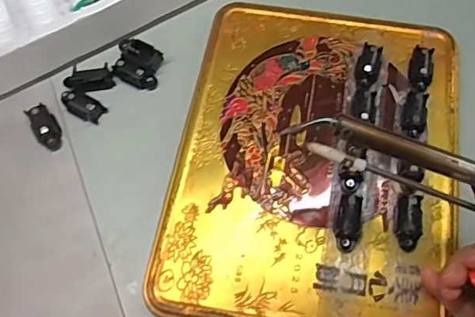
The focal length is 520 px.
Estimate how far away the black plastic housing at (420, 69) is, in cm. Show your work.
Endpoints: (424, 47), (418, 91)
Actual size ≈ 3.3 cm
Size in the image = √((424 − 418)² + (91 − 47)²) = 44 px
Distance = focal length × actual size ÷ size in the image = 520 × 3.3 ÷ 44 = 39.0 cm
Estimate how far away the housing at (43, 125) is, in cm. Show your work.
Endpoints: (34, 106), (57, 151)
Actual size ≈ 3.6 cm
Size in the image = √((57 − 34)² + (151 − 106)²) = 51 px
Distance = focal length × actual size ÷ size in the image = 520 × 3.6 ÷ 51 = 36.7 cm
